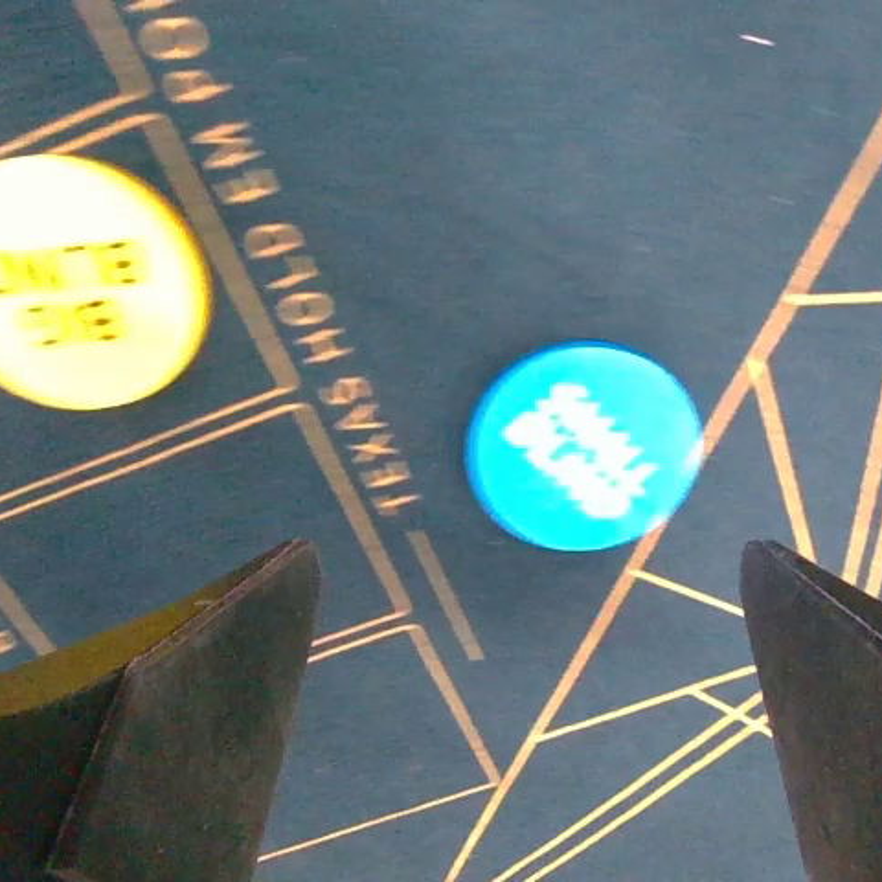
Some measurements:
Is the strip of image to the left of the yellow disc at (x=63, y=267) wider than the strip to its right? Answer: no
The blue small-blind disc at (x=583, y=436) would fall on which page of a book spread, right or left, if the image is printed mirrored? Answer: left
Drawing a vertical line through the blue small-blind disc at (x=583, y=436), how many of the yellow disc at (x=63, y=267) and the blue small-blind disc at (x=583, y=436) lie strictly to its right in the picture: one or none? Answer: none
